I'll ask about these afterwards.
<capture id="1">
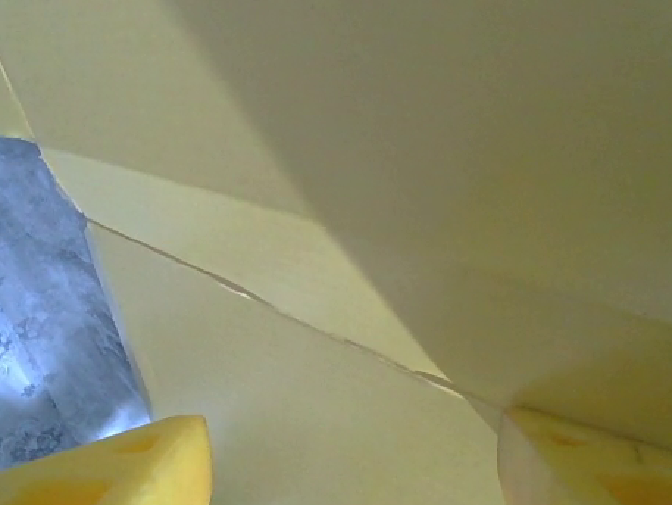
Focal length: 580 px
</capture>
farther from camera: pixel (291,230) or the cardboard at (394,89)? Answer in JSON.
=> {"result": "pixel (291,230)"}
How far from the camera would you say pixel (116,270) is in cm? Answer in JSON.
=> {"result_cm": 19.2}
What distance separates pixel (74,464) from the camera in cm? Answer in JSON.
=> {"result_cm": 7.7}
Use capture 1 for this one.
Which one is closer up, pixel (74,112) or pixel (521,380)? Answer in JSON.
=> {"result": "pixel (521,380)"}
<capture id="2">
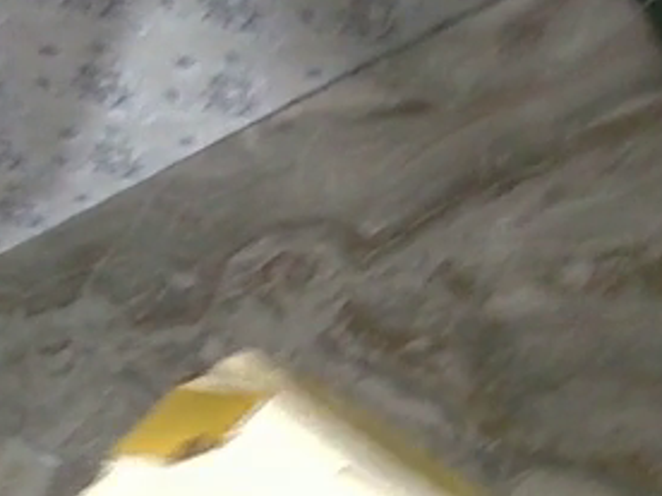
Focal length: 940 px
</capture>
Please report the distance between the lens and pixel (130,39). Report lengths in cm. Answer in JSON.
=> {"result_cm": 60.2}
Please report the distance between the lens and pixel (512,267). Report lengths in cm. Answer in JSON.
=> {"result_cm": 51.1}
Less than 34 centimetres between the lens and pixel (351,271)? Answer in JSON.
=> {"result": false}
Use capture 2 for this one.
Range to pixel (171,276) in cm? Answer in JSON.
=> {"result_cm": 67.5}
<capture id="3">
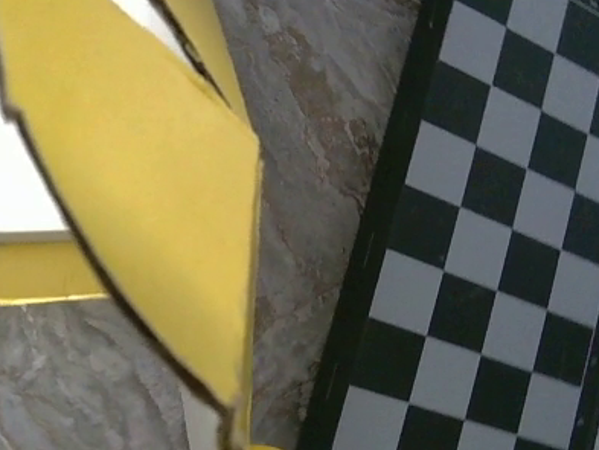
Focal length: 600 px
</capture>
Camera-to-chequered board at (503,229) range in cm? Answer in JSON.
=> {"result_cm": 37.8}
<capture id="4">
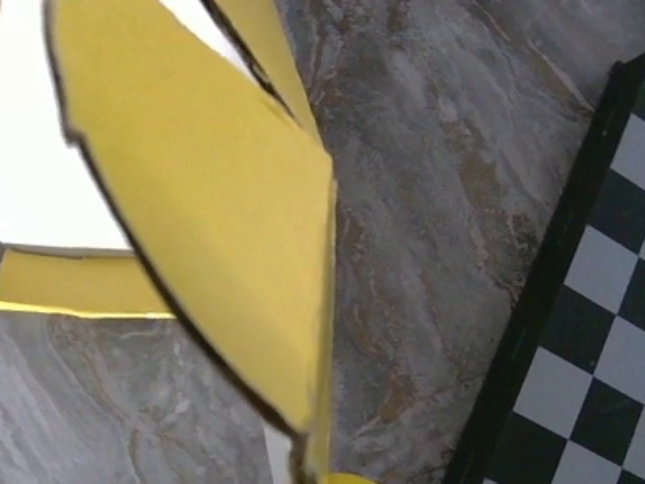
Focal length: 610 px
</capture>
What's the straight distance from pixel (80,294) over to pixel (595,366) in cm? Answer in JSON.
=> {"result_cm": 28.8}
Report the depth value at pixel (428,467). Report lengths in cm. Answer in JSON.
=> {"result_cm": 35.8}
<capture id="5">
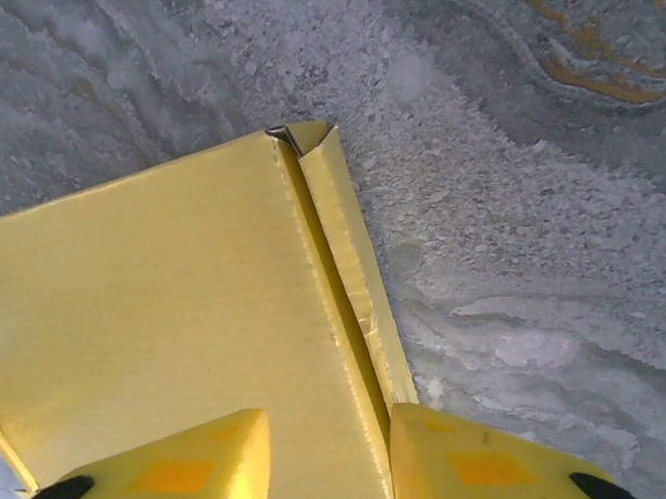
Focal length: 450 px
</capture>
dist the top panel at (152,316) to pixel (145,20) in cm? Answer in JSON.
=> {"result_cm": 9.3}
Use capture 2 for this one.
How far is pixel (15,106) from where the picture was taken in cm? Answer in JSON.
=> {"result_cm": 65.1}
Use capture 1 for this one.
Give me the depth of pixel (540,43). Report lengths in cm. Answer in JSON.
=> {"result_cm": 6.8}
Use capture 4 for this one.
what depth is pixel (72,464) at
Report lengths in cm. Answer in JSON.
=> {"result_cm": 30.7}
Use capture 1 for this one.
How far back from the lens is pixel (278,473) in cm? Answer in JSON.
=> {"result_cm": 18.4}
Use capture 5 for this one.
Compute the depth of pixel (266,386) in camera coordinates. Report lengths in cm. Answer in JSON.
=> {"result_cm": 13.4}
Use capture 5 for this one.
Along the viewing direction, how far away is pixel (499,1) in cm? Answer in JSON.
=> {"result_cm": 11.1}
